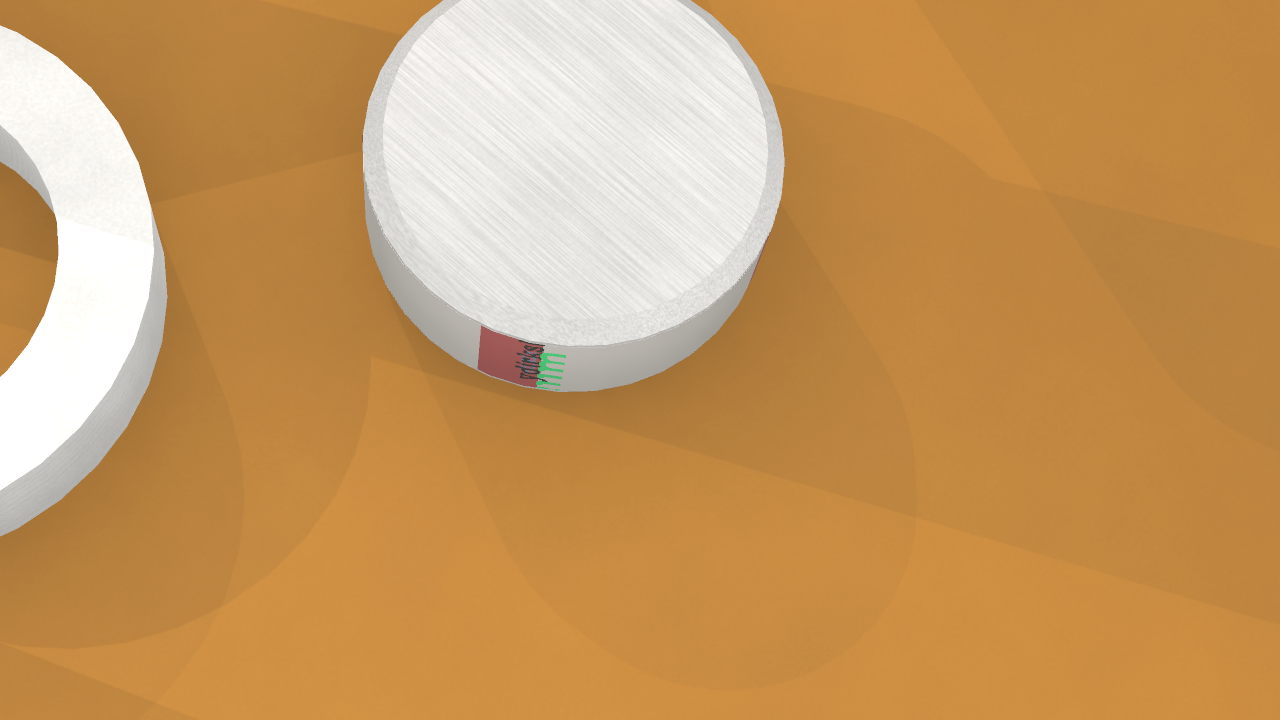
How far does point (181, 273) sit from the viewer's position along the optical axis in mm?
437

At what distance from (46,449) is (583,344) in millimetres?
104

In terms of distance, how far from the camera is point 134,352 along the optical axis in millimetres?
409

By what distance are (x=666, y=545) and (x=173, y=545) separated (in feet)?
0.324

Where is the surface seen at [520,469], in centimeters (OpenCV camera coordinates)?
(-2.4, 2.2, 43.0)

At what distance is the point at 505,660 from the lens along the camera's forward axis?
1.365ft

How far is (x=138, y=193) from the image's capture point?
0.417m

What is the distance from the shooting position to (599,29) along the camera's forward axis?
428mm

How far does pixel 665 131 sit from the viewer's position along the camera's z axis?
421 millimetres

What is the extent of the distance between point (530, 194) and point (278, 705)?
111mm

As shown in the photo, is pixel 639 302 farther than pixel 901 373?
No

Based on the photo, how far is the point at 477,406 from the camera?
434 mm

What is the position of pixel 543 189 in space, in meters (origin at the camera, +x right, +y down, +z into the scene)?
(-0.019, -0.034, 0.414)

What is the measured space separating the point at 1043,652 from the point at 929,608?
0.081ft

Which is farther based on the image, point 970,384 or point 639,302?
point 970,384

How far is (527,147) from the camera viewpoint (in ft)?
1.367

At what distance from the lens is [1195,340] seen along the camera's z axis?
0.456 meters

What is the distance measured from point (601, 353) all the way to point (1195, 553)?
0.133 metres

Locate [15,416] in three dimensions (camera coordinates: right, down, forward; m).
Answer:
(-0.118, 0.011, 0.399)

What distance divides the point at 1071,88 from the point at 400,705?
0.204 metres
